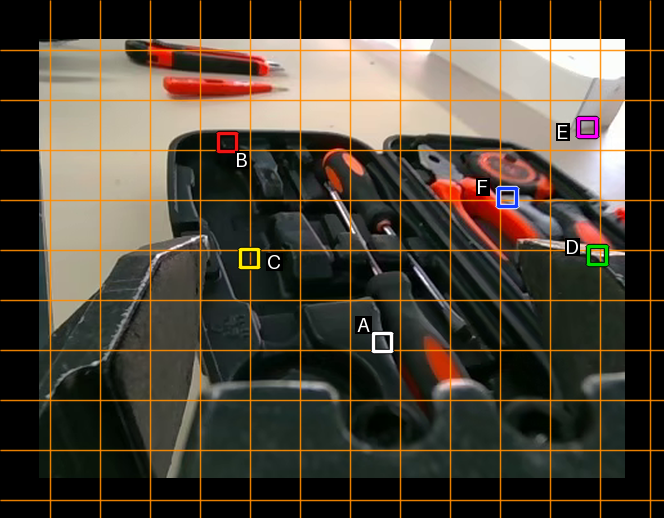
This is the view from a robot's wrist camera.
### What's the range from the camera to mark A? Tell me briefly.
Looks like 209 millimetres.

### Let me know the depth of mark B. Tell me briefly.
Roughly 330 millimetres.

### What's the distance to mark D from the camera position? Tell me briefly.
75 millimetres from the camera.

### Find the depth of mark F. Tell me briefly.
Close to 341 millimetres.

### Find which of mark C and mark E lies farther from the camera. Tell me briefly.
It would be mark E.

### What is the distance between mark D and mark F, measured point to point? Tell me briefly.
280 millimetres

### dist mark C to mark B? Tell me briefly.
Approximately 101 millimetres.

